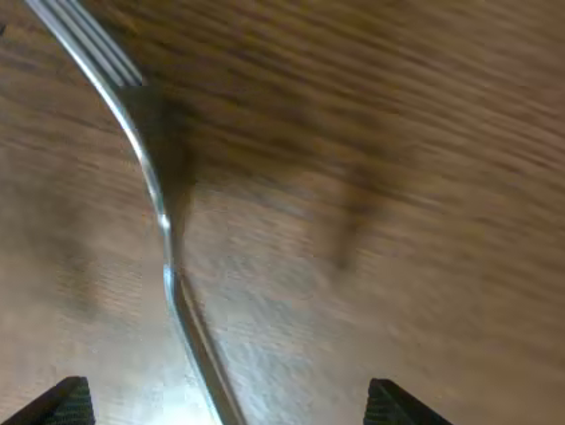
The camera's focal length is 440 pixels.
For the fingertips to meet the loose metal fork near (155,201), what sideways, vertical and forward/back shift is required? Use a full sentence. In gripper coordinates, the offset from the fingertips to the loose metal fork near (155,201) is 0.7 in to the left, 1.4 in up and 1.2 in forward.
